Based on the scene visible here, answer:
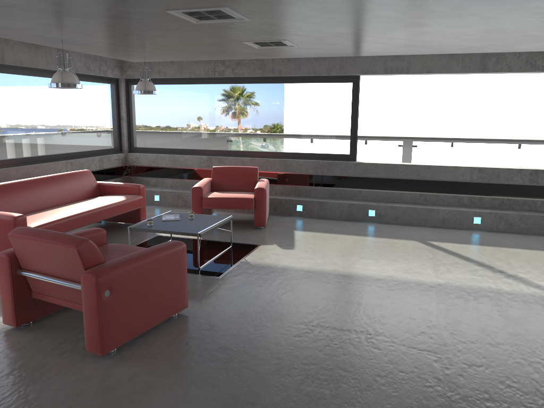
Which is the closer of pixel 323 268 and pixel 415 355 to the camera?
pixel 415 355

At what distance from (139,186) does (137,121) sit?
277cm

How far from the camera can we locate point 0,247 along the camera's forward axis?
206 inches

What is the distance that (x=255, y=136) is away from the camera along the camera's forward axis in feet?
29.5

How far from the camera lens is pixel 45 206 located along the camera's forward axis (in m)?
6.51

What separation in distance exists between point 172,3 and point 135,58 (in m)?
4.06

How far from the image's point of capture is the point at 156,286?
387 cm

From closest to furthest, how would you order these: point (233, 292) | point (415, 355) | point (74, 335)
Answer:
point (415, 355) < point (74, 335) < point (233, 292)

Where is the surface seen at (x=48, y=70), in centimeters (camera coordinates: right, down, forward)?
(-364, -217, 766)

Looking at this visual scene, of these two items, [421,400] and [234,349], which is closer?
[421,400]

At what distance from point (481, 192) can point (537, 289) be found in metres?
3.11

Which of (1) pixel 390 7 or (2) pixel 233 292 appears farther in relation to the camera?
(2) pixel 233 292

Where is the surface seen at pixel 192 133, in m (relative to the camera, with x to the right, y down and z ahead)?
(-1.59, -1.40, 9.38)

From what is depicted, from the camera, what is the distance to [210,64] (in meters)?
8.80

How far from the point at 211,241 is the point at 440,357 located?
386cm

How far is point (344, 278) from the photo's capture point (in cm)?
525

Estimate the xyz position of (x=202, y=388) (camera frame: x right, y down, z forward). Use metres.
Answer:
(-0.46, 1.22, 3.12)

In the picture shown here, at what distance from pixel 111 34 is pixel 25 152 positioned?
10.5 feet

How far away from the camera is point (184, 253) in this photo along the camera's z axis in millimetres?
4176

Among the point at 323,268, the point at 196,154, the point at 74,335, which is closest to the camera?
the point at 74,335

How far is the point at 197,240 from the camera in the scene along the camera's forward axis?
5444mm

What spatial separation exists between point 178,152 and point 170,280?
580 cm

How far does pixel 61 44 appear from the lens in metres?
6.04
